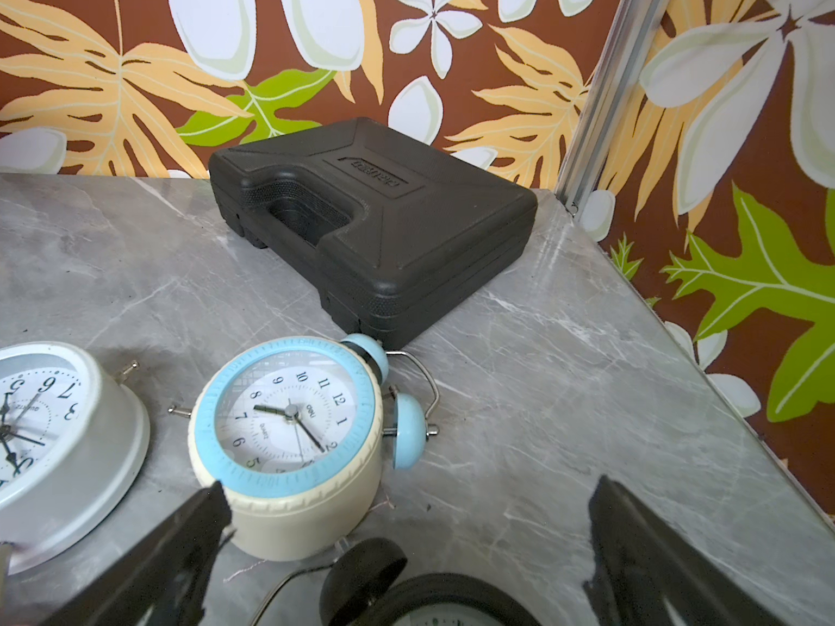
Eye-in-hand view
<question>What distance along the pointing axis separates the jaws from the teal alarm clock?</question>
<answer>I'd say 0.060 meters.</answer>
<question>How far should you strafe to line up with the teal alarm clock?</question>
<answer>About 0.051 meters left, I think.</answer>
